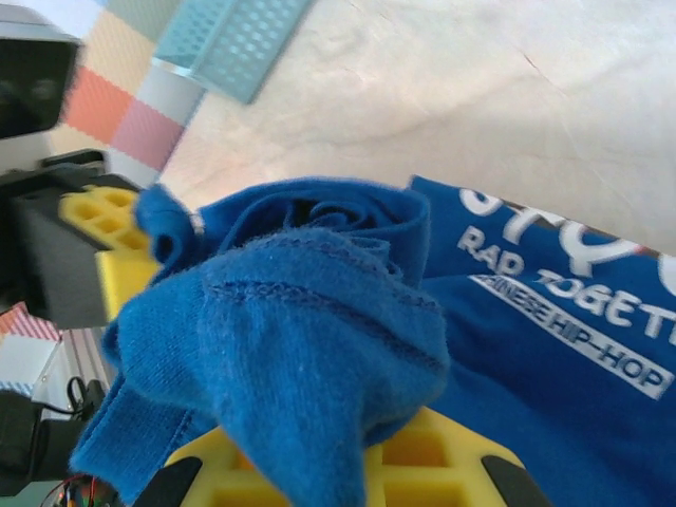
What distance separates the t-shirt at (286,338) from the camera? Use inches.
=> 2.3
Looking at this photo, what's the depth of the basket at (227,42)? Use inches.
=> 18.8
Work out how far the surface at (569,151) is from the camera's viewpoint. Use inches.
=> 9.5
What's the camera's distance to the surface at (509,355)? Use inches.
=> 7.5
delta depth the surface at (537,97) vs the surface at (649,406)? Use inches.
=> 4.5
I want to know how far the surface at (142,447) is from the camera. Use inches.
=> 4.3
depth check: the surface at (528,348) beyond the surface at (163,235)?
=> yes
The t-shirt at (286,338) and the surface at (528,348): distance? Use inches.
=> 6.3
